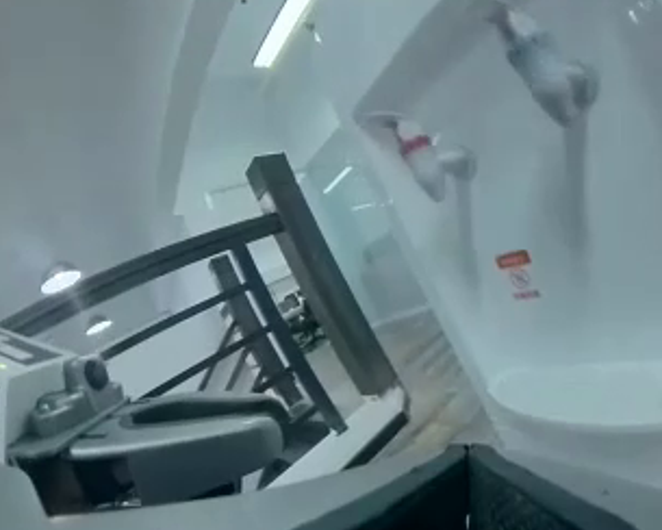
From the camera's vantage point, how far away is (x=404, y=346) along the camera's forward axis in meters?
2.531

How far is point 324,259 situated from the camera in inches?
58.02

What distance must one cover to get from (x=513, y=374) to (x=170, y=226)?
4.243 m

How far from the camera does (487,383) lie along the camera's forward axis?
11.00 inches

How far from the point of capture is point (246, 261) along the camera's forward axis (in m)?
1.350

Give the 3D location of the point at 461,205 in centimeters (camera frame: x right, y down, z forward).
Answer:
(10.7, -5.3, 26.2)

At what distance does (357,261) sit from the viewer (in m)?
4.335

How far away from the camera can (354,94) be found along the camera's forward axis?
0.924 feet

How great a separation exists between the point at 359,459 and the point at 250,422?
1.175 metres

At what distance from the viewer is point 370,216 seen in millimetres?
3847

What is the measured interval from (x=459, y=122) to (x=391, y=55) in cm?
7.3

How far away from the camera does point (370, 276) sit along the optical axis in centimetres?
421.9

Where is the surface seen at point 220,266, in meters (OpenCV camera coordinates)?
(-0.852, 0.004, 2.677)

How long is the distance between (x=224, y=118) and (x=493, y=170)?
4111 mm

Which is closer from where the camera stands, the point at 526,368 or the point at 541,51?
the point at 541,51

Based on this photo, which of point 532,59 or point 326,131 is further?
point 326,131

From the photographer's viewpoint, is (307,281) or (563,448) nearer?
(563,448)

